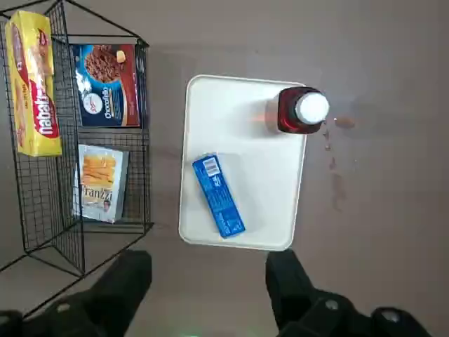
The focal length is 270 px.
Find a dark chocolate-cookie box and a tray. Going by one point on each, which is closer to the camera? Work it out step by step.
Dark chocolate-cookie box: pixel (106, 85), depth: about 52.8 cm
Tray: pixel (238, 119), depth: about 59.4 cm
Compare the depths: 52.8 < 59.4
Answer: dark chocolate-cookie box
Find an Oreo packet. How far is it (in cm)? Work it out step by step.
Pixel: (218, 196)
Edges: (202, 157), (234, 236)
Size in pixels = sqrt((234 - 202)^2 + (236 - 157)^2) = 85 px
True size: about 17.9 cm
Depth = focal length * true size / size in pixels = 270 * 17.9 / 85 = 56.9 cm
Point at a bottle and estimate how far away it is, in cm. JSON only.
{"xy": [301, 111], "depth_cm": 34.9}
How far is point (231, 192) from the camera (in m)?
0.621
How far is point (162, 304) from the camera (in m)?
0.673
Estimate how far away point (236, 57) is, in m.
0.574
